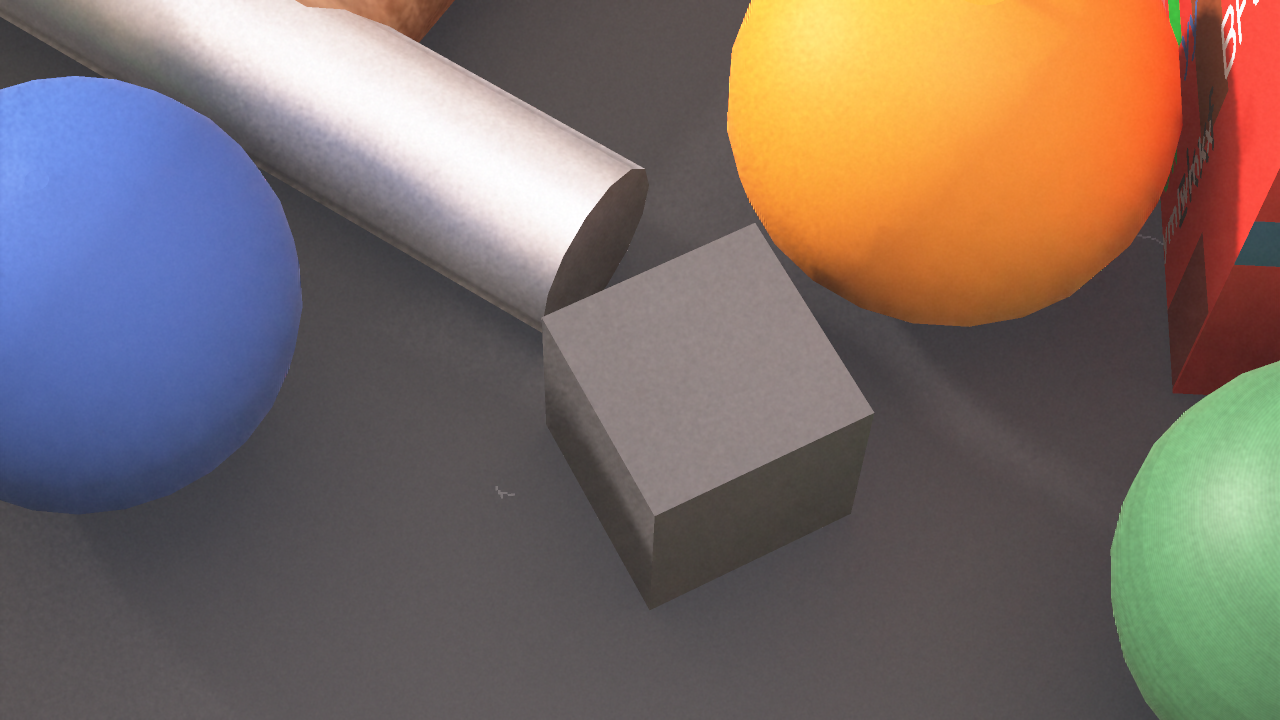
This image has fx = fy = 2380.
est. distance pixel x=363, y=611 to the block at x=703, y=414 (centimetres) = 6
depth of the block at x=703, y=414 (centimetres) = 30
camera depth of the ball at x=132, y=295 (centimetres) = 28
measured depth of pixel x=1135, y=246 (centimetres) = 35
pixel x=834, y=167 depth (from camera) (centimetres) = 30
